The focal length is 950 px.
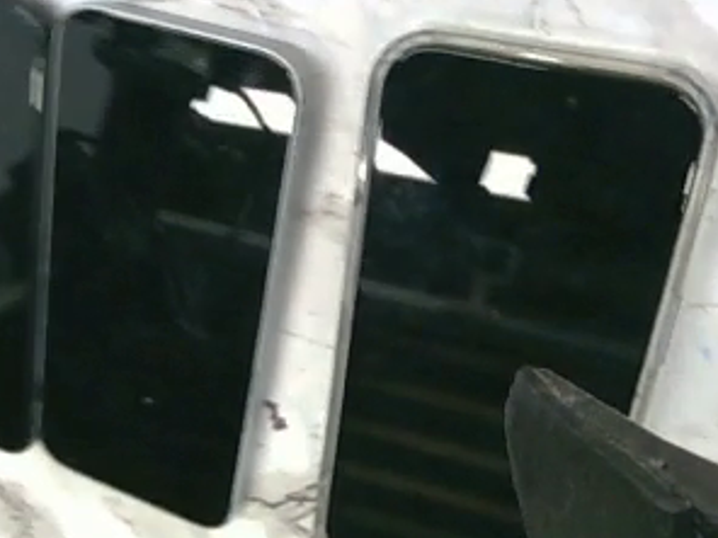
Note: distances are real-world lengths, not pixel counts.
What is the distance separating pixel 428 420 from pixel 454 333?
2.6cm

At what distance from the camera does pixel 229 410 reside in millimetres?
265

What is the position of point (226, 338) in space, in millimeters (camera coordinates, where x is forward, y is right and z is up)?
(258, -36, -19)

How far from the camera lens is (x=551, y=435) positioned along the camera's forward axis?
0.127 m

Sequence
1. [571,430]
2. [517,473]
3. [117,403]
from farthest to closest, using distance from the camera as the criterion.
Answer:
1. [117,403]
2. [517,473]
3. [571,430]

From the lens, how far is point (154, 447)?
0.279m

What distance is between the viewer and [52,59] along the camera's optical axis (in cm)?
24.6

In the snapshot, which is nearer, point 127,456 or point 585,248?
point 585,248

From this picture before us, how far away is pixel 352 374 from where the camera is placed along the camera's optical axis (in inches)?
9.79

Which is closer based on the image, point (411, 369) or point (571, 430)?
point (571, 430)

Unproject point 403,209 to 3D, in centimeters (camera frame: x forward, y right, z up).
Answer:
(22.8, 1.0, 1.4)

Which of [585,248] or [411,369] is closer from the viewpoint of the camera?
[585,248]

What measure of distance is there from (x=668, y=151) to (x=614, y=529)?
11.9cm

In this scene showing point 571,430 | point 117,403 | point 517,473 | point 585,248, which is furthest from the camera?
point 117,403

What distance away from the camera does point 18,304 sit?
279 millimetres

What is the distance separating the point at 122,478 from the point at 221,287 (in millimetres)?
78

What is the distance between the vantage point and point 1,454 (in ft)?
1.027

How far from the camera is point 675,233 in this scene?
0.210 m

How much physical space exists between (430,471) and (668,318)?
7.2 centimetres

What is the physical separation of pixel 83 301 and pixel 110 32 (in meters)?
0.079

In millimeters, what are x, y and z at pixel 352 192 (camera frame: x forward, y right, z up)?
(242, -2, 19)

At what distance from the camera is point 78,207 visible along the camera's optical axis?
259mm

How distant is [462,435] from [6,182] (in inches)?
5.70
